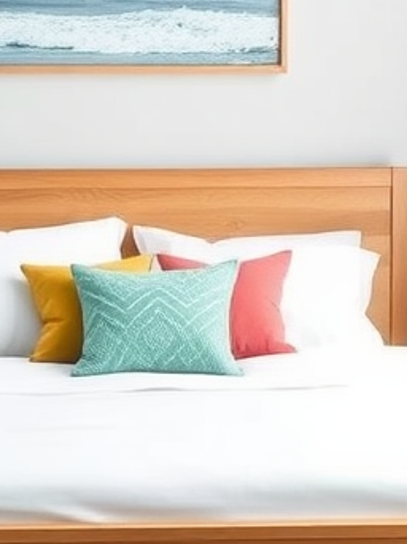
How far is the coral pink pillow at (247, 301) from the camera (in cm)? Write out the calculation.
Opposite edges: (155, 256), (292, 256)
Real size: about 33.0 cm
Size in the image = 292 - 155 = 137 px
Focal length: about 1730 px
Distance from the camera = focal length * real size / size in the image = 1730 * 33.0 / 137 = 416.7 cm
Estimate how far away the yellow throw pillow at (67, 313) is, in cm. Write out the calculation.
Opposite edges: (21, 268), (152, 268)
Real size: about 31.5 cm
Size in the image = 152 - 21 = 131 px
Distance from the camera = focal length * real size / size in the image = 1730 * 31.5 / 131 = 416.0 cm
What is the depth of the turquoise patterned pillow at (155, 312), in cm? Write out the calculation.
Opposite edges: (71, 269), (238, 269)
Real size: about 38.3 cm
Size in the image = 238 - 71 = 167 px
Distance from the camera = focal length * real size / size in the image = 1730 * 38.3 / 167 = 396.8 cm
